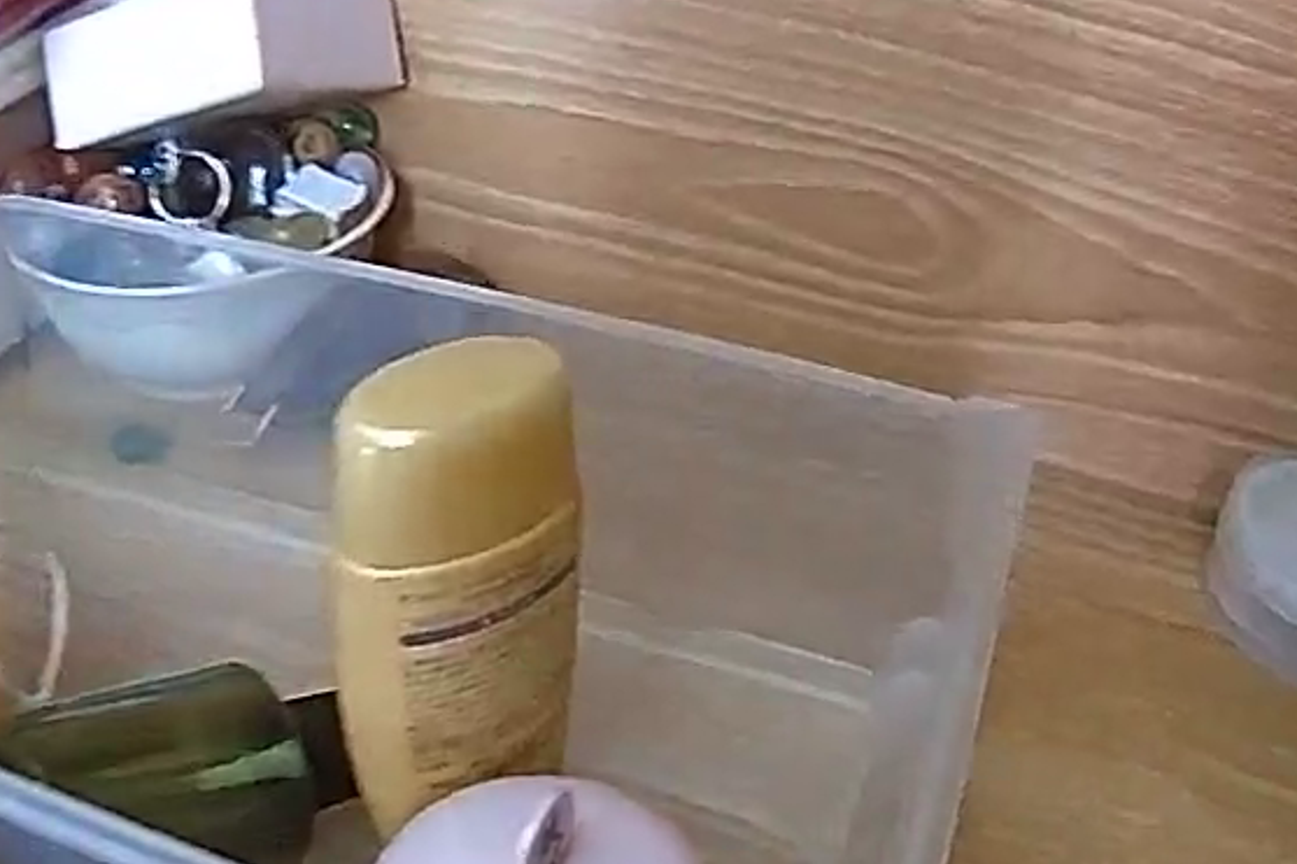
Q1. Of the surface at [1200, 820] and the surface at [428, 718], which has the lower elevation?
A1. the surface at [1200, 820]

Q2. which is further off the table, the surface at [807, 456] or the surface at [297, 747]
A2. the surface at [807, 456]

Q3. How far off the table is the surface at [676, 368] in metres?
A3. 0.07 metres

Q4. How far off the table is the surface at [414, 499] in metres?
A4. 0.10 metres

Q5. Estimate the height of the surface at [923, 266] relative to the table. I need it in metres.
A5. 0.05 metres

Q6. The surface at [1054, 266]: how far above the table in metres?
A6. 0.06 metres

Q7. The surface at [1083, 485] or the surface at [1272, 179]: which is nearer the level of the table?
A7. the surface at [1083, 485]

